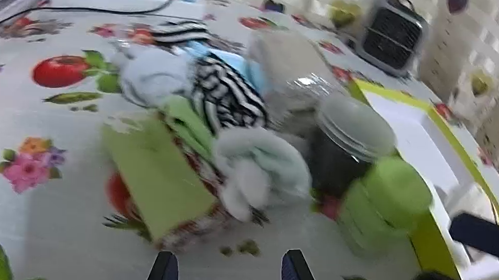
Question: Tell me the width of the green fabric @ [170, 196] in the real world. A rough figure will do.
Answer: Roughly 0.04 m.

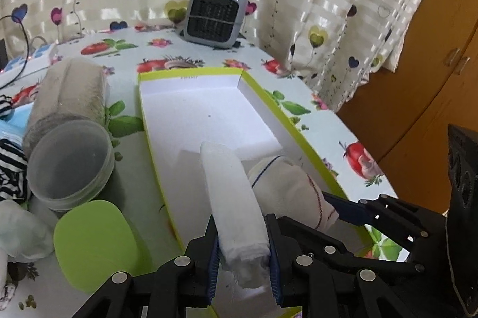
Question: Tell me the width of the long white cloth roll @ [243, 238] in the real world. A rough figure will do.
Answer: Roughly 0.03 m.

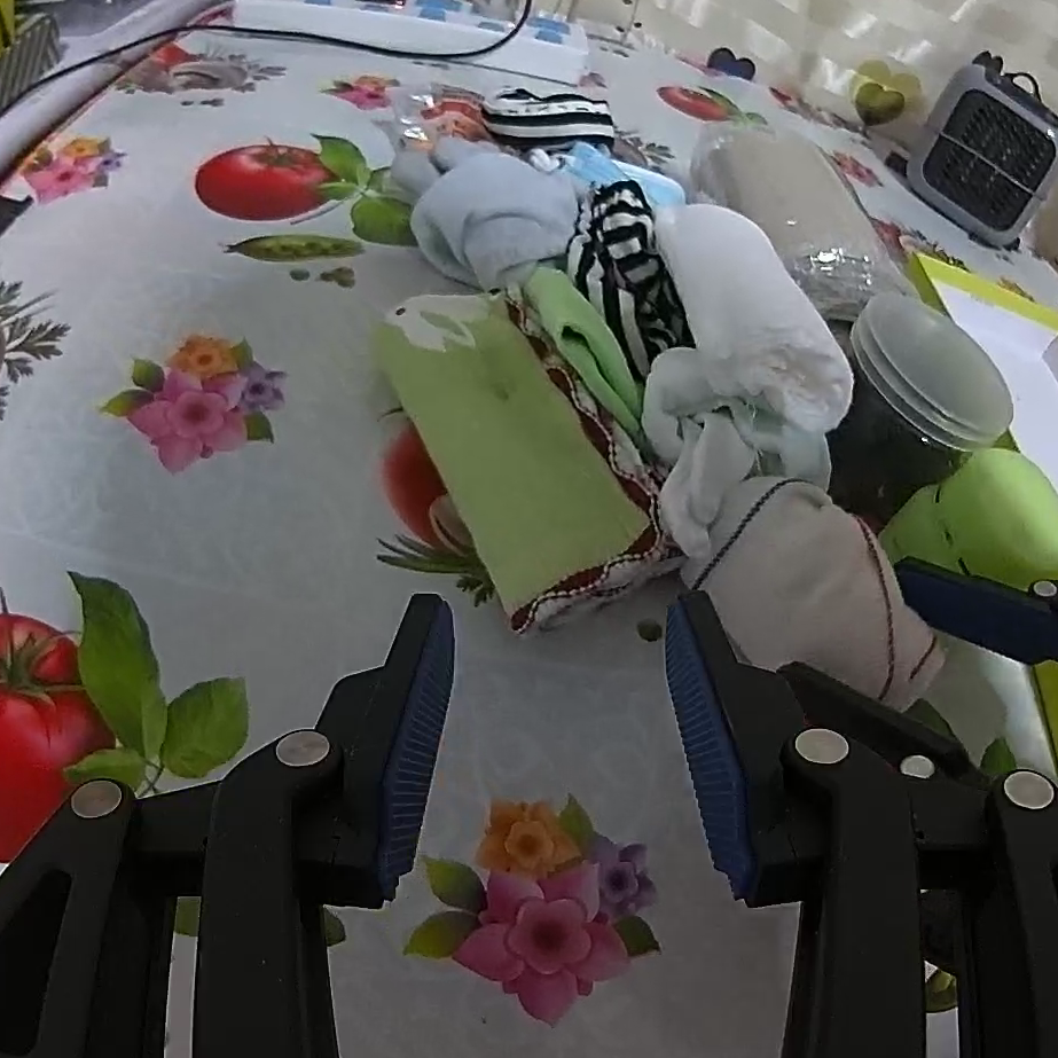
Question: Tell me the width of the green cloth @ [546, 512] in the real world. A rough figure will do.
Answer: Roughly 0.04 m.

